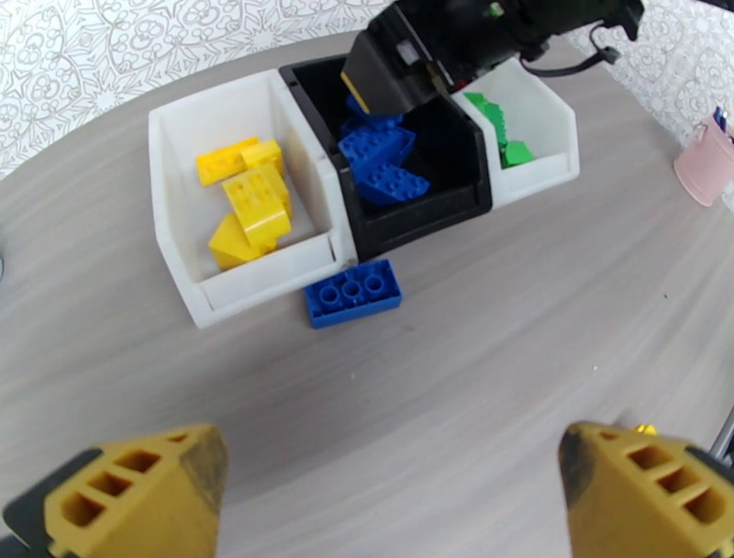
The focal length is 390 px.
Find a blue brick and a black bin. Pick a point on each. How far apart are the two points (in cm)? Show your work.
Blue brick: at (362, 291), depth ≈ 27.0 cm
Black bin: at (450, 155), depth ≈ 31.3 cm
Gap across the image ≈ 13.2 cm
Depth gap = 31.3 - 27.0 = 4.3 cm
Total distance = √(gap across the image² + depth gap²) = √(13.2² + 4.3²) = 13.9 cm
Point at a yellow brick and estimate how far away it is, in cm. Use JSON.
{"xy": [223, 163], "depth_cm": 31.6}
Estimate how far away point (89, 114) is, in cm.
37.2
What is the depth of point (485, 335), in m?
0.281
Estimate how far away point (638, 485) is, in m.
0.053
